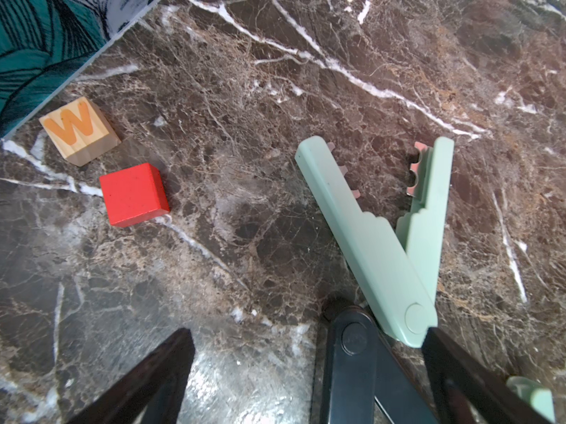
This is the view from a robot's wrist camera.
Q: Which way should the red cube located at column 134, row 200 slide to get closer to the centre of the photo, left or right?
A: right
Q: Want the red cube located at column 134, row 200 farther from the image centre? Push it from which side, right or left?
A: right
